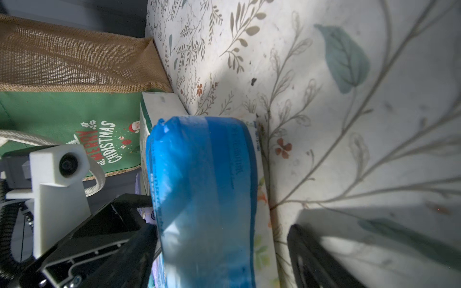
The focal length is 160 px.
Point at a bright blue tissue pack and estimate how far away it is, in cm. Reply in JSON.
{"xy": [200, 158], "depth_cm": 8.1}
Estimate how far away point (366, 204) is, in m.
0.069
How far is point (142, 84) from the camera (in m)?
0.260
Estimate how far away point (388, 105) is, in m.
0.061
